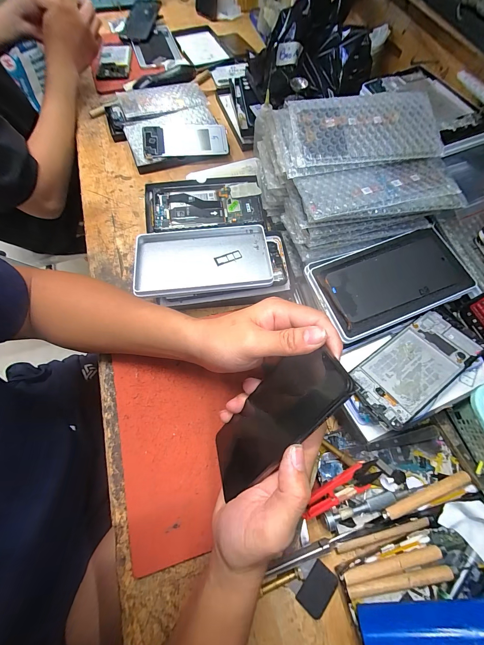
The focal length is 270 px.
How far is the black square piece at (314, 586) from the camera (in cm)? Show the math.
Opposite edges: (328, 569), (305, 611)
True span ~ 4.7 cm
Span in pixels = sqrt((328 - 305)**2 + (611 - 569)**2) = 48 px
Depth = focal length * true span / span in pixels = 270 * 4.7 / 48 = 26.4 cm
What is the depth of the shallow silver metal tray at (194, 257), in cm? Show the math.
Opposite edges: (134, 268), (269, 255)
True span ~ 18.9 cm
Span in pixels = sqrt((269 - 134)**2 + (268 - 255)**2) = 136 px
Depth = focal length * true span / span in pixels = 270 * 18.9 / 136 = 37.5 cm
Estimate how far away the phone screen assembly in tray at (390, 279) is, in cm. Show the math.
Opposite edges: (322, 308), (452, 250)
True span ~ 17.2 cm
Span in pixels = sqrt((452 - 322)**2 + (308 - 250)**2) = 142 px
Depth = focal length * true span / span in pixels = 270 * 17.2 / 142 = 32.7 cm
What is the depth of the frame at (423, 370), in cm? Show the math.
Opposite edges: (368, 407), (455, 327)
True span ~ 13.1 cm
Span in pixels = sqrt((455 - 368)**2 + (407 - 327)**2) = 118 px
Depth = focal length * true span / span in pixels = 270 * 13.1 / 118 = 30.0 cm
